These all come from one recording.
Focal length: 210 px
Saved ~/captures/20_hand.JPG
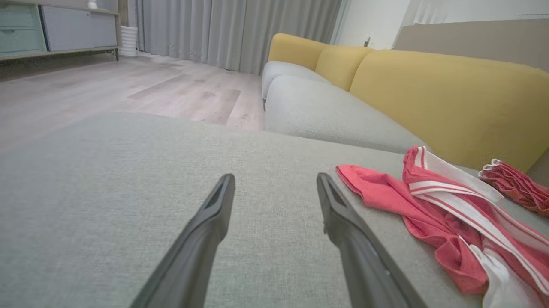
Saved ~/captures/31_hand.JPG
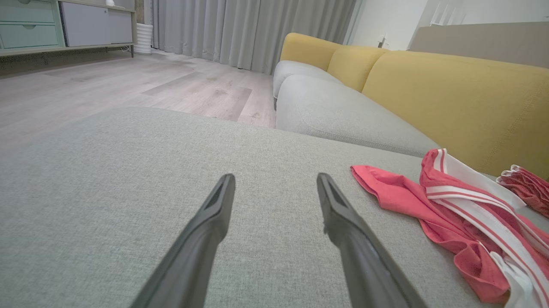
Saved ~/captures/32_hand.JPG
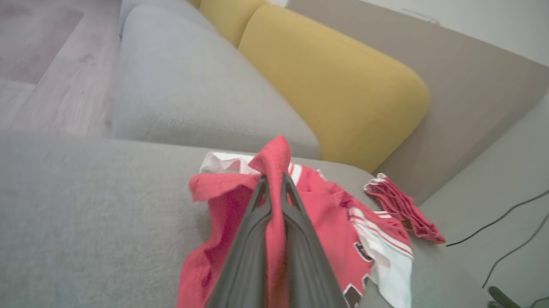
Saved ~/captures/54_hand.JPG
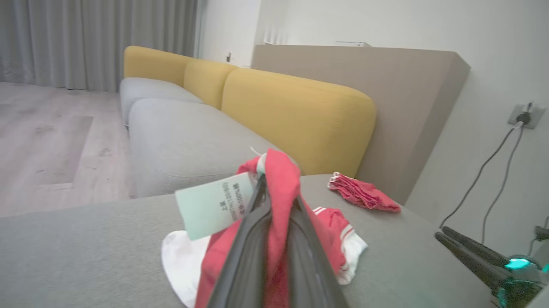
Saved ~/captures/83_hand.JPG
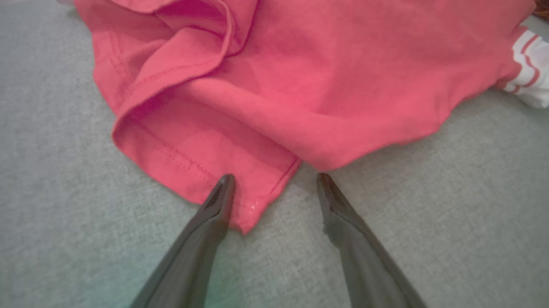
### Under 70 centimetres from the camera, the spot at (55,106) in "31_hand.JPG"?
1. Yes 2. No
2

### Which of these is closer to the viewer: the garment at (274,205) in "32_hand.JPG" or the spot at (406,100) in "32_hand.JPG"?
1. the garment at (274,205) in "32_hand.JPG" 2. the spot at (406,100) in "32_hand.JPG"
1

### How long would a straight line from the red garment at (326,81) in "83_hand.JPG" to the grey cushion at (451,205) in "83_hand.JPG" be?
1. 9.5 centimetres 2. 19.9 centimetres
1

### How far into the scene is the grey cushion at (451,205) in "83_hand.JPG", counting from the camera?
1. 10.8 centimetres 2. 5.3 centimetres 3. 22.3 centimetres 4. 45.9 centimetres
1

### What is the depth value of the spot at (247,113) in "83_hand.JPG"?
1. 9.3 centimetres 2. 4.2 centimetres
1

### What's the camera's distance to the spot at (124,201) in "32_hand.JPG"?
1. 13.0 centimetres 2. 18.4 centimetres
2

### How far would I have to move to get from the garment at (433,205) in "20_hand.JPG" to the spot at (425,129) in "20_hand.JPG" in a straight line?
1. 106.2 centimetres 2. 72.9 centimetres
2

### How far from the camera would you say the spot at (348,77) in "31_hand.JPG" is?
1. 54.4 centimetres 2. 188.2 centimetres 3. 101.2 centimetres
2

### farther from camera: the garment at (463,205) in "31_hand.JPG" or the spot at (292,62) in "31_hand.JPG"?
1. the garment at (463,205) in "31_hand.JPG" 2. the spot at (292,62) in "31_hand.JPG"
2

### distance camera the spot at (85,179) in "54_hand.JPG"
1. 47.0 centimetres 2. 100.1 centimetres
2

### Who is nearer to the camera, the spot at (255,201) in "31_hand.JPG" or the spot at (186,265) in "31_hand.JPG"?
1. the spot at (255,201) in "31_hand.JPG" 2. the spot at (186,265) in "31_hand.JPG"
2

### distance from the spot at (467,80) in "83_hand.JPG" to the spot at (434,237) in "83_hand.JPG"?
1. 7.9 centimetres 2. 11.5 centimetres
2

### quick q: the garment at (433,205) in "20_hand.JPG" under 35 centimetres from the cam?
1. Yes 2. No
1

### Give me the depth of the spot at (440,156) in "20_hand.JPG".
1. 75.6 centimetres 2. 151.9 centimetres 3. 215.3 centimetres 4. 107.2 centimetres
1

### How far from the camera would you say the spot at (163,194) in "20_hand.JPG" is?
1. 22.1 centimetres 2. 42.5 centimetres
1

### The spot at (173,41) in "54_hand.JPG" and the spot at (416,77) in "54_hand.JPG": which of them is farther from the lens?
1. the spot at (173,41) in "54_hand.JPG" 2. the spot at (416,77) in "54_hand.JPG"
1

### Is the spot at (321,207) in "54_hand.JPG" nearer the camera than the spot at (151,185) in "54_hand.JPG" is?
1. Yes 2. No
1

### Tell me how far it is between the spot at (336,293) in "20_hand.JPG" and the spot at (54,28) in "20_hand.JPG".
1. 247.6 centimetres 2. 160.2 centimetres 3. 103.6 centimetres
1

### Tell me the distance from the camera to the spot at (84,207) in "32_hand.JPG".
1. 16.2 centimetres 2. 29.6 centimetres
1

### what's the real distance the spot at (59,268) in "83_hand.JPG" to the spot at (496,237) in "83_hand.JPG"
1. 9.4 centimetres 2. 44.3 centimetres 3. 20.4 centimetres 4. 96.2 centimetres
3

